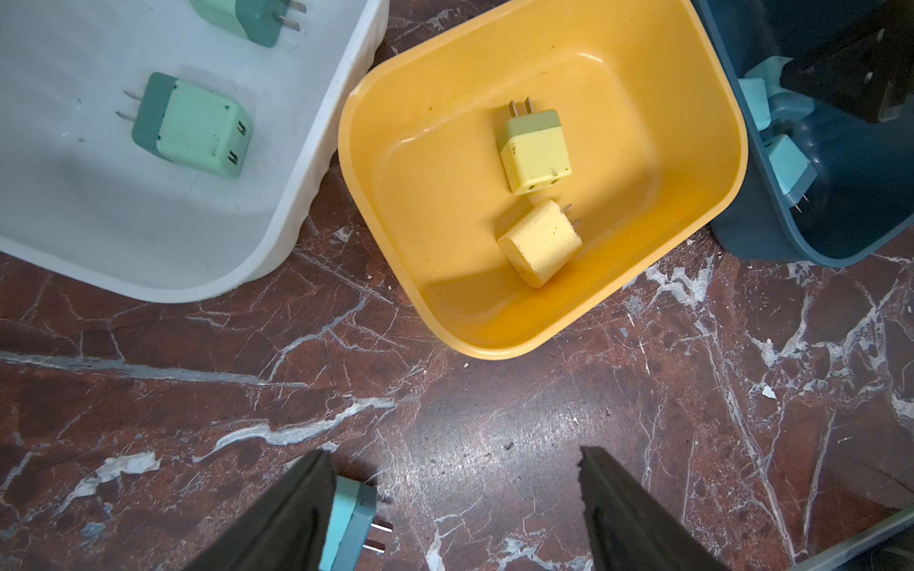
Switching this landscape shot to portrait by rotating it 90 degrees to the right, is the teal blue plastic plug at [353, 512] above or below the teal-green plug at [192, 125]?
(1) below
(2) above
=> 1
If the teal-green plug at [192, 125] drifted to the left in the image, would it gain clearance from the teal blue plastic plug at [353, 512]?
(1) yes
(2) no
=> 1
